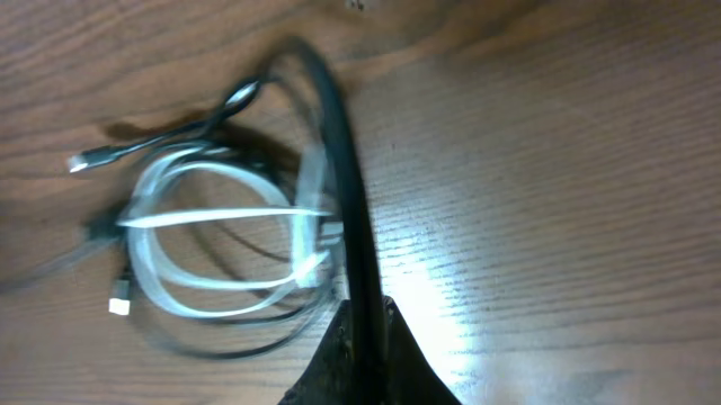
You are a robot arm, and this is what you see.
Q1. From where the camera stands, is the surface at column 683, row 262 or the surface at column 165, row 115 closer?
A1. the surface at column 683, row 262

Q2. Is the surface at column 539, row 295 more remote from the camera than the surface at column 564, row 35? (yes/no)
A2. yes

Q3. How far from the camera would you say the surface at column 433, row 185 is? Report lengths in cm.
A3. 19.3 cm

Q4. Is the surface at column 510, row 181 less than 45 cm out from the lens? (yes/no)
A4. yes

